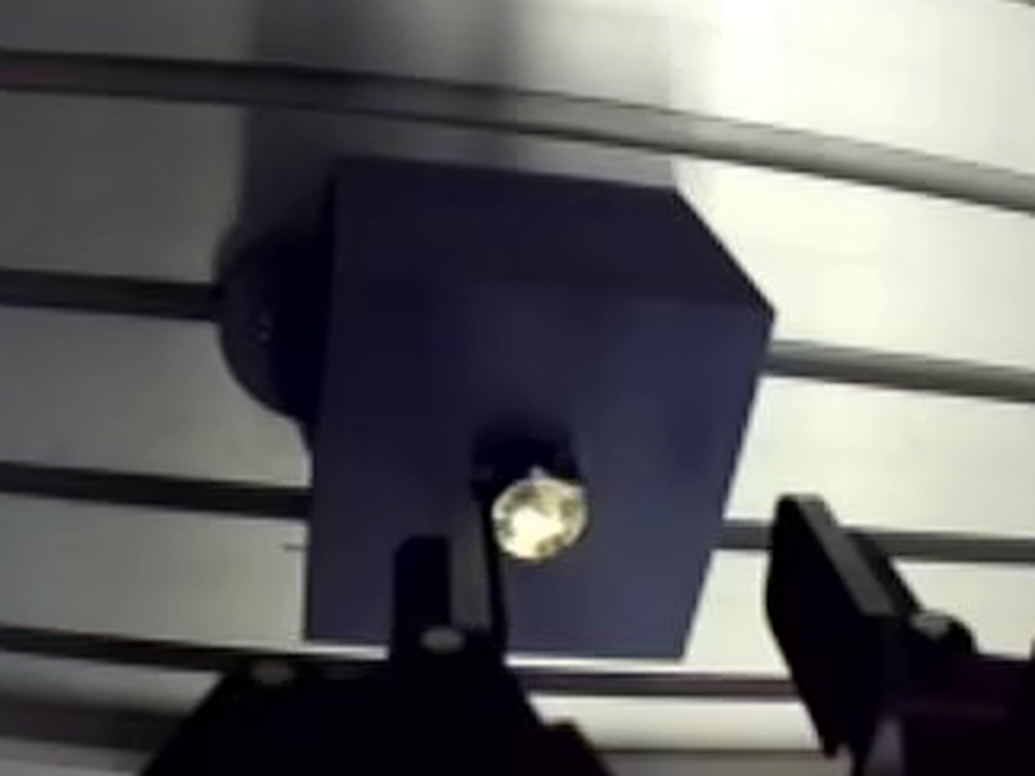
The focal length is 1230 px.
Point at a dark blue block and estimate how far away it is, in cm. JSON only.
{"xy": [551, 317], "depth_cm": 19.7}
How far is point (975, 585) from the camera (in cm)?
31.9
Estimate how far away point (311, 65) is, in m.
0.244
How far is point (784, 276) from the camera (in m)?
0.271
